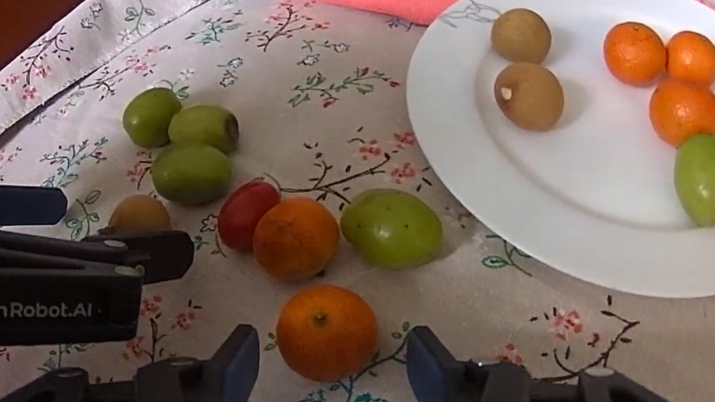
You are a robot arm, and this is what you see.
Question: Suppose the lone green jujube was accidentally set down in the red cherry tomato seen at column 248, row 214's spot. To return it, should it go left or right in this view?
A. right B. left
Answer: A. right

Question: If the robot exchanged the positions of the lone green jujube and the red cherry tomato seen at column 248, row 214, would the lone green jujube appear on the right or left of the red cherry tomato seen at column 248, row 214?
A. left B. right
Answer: A. left

